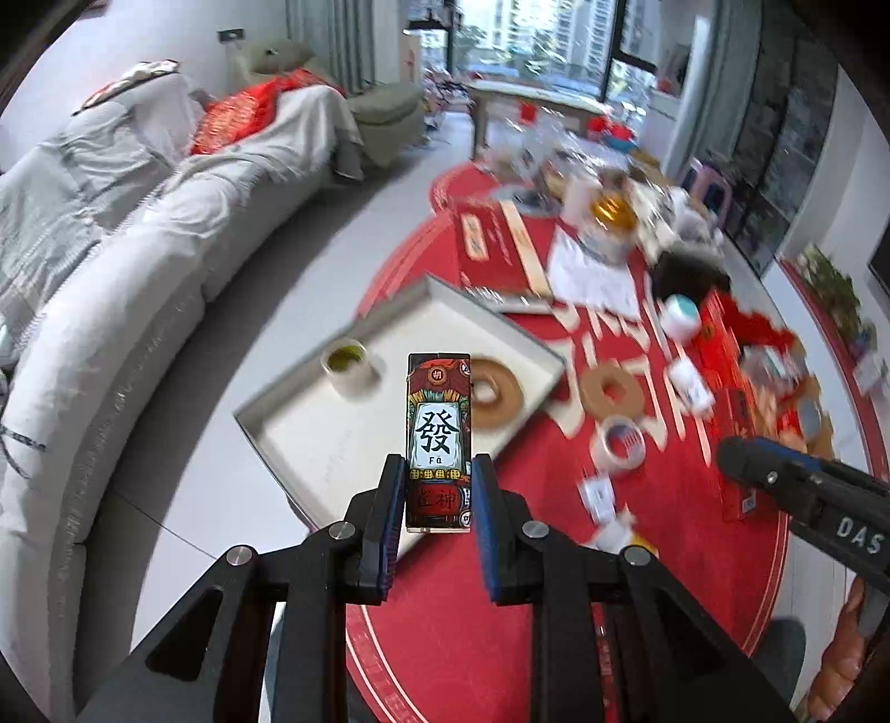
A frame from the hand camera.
**Question:** Looking at this picture, how long is the patterned box?
**Answer:** About 6.5 centimeters.

**Question:** I'm curious how wide the patterned box is.
**Answer:** About 2.3 centimeters.

**Question:** What's the straight distance from the round red table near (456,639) over to the patterned box near (438,439)?
**Answer:** About 22.0 centimeters.

**Question:** Need to know the nearer one: the patterned box or the white tray.
**Answer:** The patterned box.

